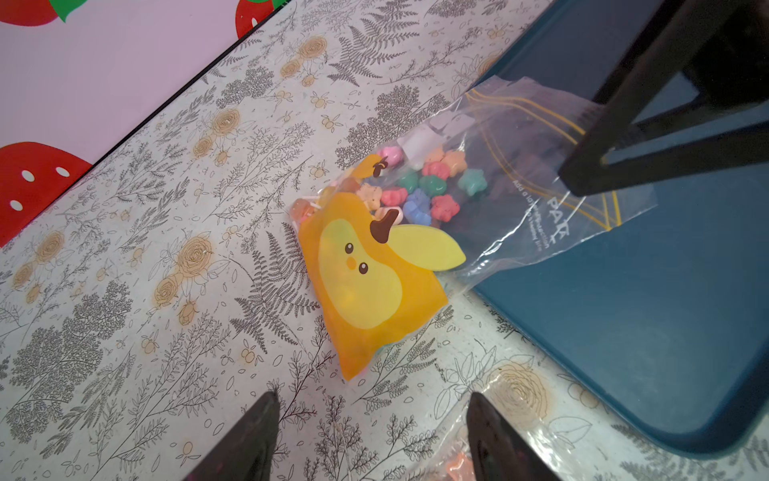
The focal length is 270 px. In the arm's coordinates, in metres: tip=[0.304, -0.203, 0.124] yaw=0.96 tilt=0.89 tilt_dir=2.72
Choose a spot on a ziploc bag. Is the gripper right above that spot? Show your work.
Ziploc bag: at (399, 229)
Going straight down, the gripper lands at: (410, 386)
Offset right in the image ≈ 0.004 m
Offset up in the image ≈ 0.088 m
Image right, in the arm's axes = (cos(yaw), sin(yaw)) = (cos(0.96), sin(0.96)) = (0.574, 0.819)
Image up, in the arm's axes = (-sin(yaw), cos(yaw)) = (-0.819, 0.574)
Move = offset right * image right + offset up * image up = 0.004 * (0.574, 0.819) + 0.088 * (-0.819, 0.574) = (-0.070, 0.054) m
Target = tip + move = (0.304, -0.203) + (-0.070, 0.054) = (0.234, -0.149) m
Length of the move = sqrt((-0.070)^2 + 0.054^2) = 0.088 m
Lined up (within 0.02 m)? 0.088 >= 0.02, so no
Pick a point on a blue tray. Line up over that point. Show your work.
Blue tray: at (647, 308)
Going straight down, the gripper lands at: (410, 386)
Offset right in the image ≈ 0.158 m
Offset up in the image ≈ 0.045 m
Image right, in the arm's axes = (cos(yaw), sin(yaw)) = (cos(0.96), sin(0.96)) = (0.574, 0.819)
Image up, in the arm's axes = (-sin(yaw), cos(yaw)) = (-0.819, 0.574)
Move = offset right * image right + offset up * image up = 0.158 * (0.574, 0.819) + 0.045 * (-0.819, 0.574) = (0.054, 0.155) m
Target = tip + move = (0.304, -0.203) + (0.054, 0.155) = (0.358, -0.048) m
Length of the move = sqrt(0.054^2 + 0.155^2) = 0.164 m
Lined up already (within 0.02 m)? 0.164 >= 0.02, so no
